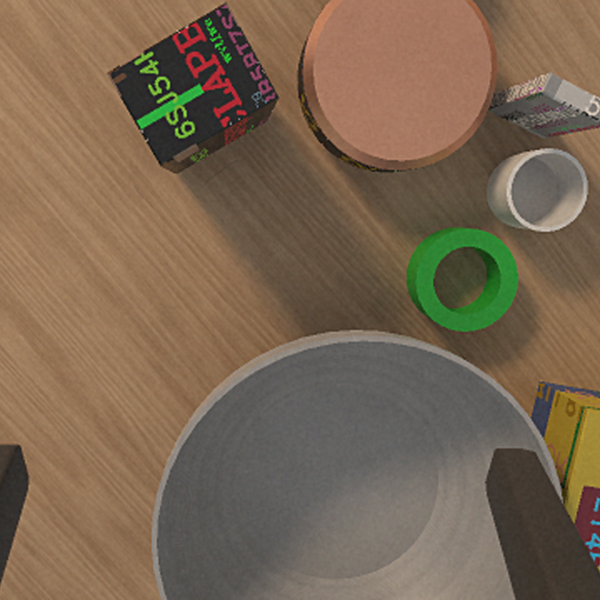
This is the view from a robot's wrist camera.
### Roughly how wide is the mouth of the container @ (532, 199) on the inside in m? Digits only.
0.033

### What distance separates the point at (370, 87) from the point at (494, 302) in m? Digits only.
0.116

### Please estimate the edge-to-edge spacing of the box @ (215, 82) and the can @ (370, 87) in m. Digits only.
0.017

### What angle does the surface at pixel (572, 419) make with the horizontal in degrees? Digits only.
90

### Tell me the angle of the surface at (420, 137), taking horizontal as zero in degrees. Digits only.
0

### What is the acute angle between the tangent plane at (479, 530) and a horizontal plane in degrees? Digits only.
44

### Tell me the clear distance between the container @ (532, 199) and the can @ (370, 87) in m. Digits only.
0.024

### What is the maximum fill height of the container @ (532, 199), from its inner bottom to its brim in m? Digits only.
0.025

